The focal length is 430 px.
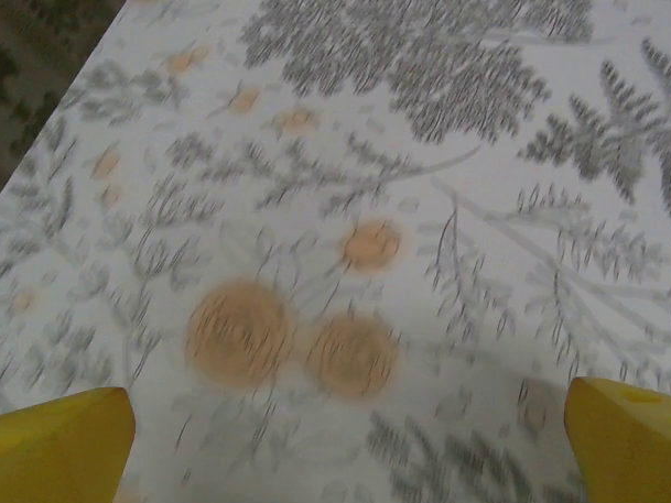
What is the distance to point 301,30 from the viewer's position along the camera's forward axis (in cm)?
20.4

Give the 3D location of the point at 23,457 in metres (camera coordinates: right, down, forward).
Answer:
(-0.048, 0.032, 0.066)

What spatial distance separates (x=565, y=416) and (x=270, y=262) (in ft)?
0.343

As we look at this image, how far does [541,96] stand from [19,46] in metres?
0.296

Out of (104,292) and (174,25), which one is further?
(174,25)

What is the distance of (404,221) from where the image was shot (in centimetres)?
15.5

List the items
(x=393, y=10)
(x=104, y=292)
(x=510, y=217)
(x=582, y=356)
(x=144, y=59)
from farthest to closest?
(x=144, y=59), (x=393, y=10), (x=104, y=292), (x=510, y=217), (x=582, y=356)

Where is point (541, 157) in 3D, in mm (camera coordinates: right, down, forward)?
(75, -34, 154)

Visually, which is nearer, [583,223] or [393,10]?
[583,223]

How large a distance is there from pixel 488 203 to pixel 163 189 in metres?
0.132

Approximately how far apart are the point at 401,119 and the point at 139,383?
140 millimetres

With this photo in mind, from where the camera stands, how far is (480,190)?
15.4 centimetres

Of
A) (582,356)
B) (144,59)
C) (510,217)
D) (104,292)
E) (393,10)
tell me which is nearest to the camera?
(582,356)

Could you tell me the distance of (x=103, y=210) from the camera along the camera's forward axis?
7.29 inches

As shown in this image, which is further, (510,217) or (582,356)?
(510,217)

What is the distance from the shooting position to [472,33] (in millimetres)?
182

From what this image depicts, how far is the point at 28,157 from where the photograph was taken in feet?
0.682

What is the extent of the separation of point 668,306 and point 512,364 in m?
0.049

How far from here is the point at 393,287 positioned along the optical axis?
146 mm

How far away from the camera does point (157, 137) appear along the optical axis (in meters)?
0.196

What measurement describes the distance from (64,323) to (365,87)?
0.155m

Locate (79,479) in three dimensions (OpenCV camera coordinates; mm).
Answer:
(-47, 42, 79)

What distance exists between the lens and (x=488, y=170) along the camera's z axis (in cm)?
15.6
